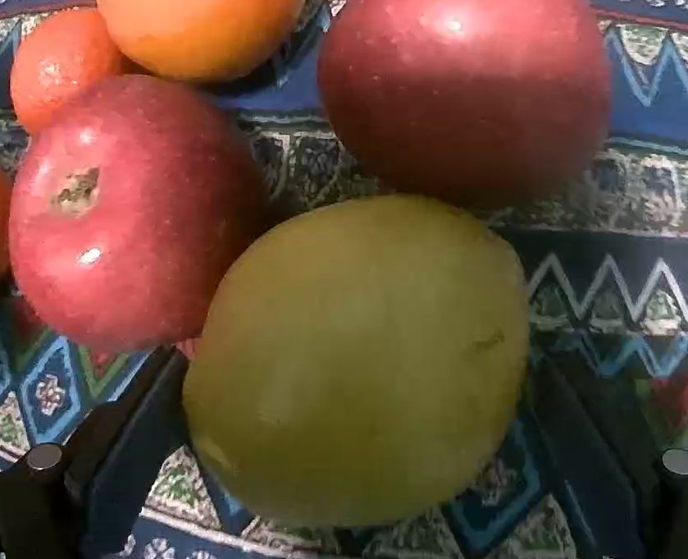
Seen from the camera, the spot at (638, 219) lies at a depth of 135 millimetres.
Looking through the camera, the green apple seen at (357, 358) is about 83 millimetres away.
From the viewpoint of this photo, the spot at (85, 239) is 100 millimetres away.
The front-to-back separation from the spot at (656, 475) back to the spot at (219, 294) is 35 millimetres.
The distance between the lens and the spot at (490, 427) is 91 millimetres.
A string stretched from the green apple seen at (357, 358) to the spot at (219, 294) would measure 36 millimetres.
